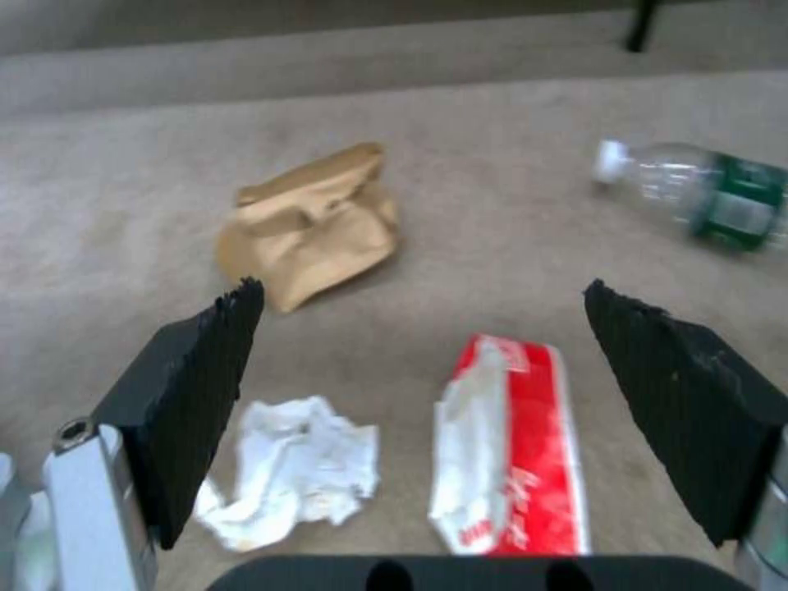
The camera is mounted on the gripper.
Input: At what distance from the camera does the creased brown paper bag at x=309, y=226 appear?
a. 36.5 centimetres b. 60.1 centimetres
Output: a.
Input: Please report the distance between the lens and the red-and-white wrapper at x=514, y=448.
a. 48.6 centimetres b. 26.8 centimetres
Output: b.
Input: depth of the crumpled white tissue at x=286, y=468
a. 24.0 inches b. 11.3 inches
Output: b.
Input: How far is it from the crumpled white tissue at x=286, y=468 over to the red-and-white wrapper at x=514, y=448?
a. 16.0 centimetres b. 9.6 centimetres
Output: a.
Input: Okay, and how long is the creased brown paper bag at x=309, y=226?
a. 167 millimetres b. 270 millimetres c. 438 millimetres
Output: a.
